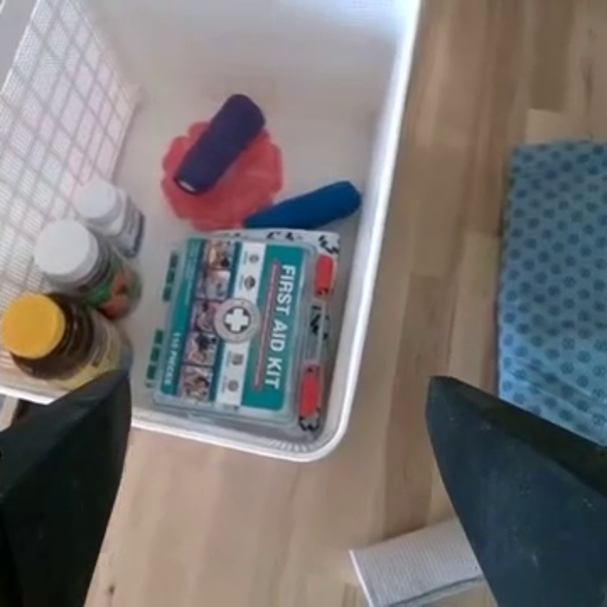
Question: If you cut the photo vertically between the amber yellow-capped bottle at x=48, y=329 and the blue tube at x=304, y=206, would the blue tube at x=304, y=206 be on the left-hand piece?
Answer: no

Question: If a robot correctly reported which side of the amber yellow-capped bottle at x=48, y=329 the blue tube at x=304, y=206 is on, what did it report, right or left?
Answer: right

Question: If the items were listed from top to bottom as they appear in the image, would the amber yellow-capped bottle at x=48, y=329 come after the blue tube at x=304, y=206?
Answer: yes

